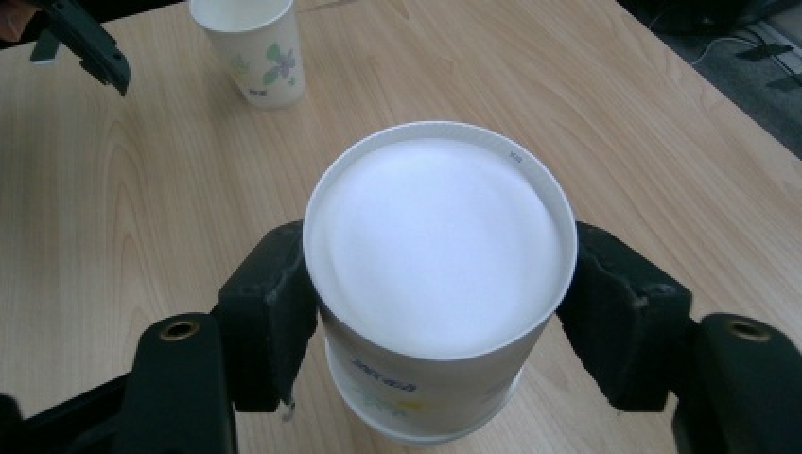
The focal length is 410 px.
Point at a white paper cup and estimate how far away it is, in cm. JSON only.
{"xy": [441, 229], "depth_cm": 8.6}
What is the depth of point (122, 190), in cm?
30.8
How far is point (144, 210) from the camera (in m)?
0.30
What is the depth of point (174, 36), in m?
0.39
